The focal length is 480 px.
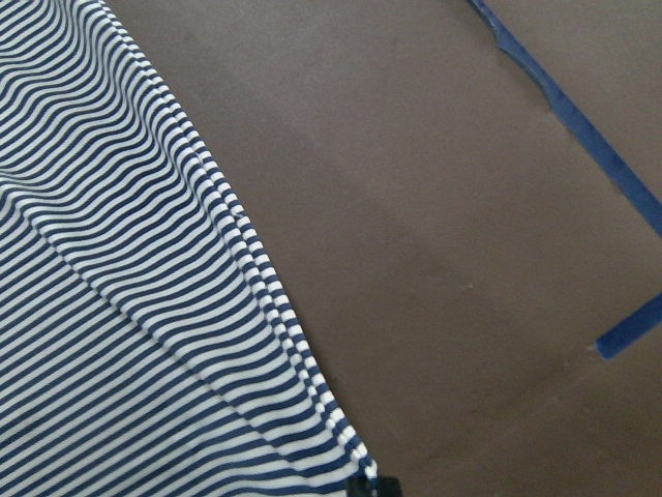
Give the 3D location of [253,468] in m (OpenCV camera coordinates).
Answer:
(-0.031, 0.087, 0.188)

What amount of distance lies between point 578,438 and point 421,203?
0.409ft

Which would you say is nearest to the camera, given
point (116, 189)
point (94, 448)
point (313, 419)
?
point (313, 419)

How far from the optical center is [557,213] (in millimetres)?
223

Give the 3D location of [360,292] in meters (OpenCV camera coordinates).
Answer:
(0.013, 0.022, 0.227)

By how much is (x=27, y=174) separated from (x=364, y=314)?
0.183 m

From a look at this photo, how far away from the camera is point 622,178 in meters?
0.222

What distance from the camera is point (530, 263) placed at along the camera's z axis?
221 mm

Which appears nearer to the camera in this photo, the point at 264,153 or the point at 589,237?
the point at 589,237

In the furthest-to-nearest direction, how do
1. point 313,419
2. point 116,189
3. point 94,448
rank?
point 116,189 > point 94,448 > point 313,419

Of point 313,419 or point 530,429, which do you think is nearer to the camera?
point 313,419

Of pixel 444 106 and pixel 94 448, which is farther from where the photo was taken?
pixel 444 106

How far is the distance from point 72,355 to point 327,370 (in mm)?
116

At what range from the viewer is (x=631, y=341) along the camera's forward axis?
212 mm

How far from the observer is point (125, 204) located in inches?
9.03

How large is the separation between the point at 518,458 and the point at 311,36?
0.226 metres

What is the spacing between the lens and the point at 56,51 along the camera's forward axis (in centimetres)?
25.3

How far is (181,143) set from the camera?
0.220 meters

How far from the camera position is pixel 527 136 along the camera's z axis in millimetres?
230

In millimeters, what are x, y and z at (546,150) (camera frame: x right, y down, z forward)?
(102, -46, 228)

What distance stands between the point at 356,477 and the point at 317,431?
29 millimetres

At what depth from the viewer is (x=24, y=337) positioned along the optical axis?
22.1cm

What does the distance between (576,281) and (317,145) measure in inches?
5.44
